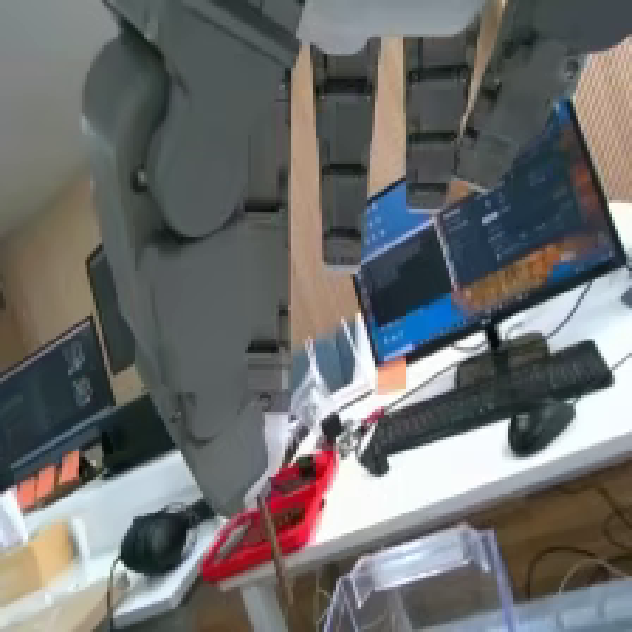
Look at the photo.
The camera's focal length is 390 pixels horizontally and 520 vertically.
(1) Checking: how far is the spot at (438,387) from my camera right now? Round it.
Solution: about 37 in
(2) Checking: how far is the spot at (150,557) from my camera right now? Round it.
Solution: about 30 in
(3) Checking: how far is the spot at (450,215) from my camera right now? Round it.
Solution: about 35 in
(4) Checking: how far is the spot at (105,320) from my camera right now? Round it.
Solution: about 53 in
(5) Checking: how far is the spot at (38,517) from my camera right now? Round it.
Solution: about 48 in
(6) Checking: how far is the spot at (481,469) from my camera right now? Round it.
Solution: about 22 in
